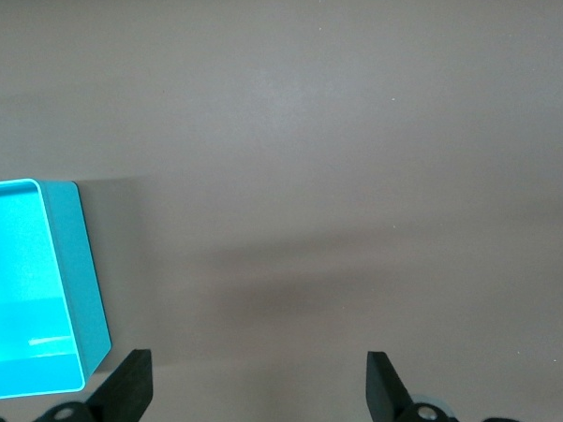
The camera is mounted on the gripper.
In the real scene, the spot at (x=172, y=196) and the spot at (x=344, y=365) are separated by 16.1 inches, point to point.
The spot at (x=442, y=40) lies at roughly 21.1 inches from the camera.
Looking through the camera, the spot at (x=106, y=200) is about 23.3 inches away.
